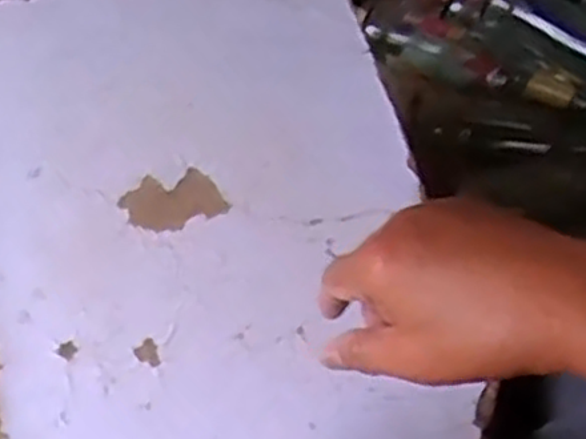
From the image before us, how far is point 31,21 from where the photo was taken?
2.275 ft

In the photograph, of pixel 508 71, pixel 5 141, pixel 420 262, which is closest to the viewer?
pixel 420 262

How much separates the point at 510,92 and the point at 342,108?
36.0 cm

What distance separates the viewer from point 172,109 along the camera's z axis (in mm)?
677

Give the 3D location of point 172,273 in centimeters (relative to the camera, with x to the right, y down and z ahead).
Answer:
(-8.4, 3.7, 61.0)

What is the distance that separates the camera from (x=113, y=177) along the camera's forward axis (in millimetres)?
645

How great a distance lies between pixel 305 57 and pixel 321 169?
0.10 metres

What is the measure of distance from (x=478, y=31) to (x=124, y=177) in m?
0.51

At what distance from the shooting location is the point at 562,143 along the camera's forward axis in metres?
0.97

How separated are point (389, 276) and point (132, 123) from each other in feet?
1.09

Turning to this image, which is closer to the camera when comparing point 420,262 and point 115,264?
point 420,262

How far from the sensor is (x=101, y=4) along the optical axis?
2.351 ft

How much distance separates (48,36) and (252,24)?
16.1 cm

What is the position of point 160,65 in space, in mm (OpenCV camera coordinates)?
(-104, -120, 692)

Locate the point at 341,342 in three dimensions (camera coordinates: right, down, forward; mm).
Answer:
(24, 61, 440)

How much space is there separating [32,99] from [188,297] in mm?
203

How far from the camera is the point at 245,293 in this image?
61.2cm

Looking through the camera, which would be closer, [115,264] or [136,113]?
[115,264]

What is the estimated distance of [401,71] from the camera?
100.4cm

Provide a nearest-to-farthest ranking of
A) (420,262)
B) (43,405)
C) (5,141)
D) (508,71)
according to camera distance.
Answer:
(420,262) < (43,405) < (5,141) < (508,71)

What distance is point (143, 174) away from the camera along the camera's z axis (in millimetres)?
648

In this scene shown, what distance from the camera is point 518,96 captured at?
98.4 cm

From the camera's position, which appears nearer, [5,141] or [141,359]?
[141,359]
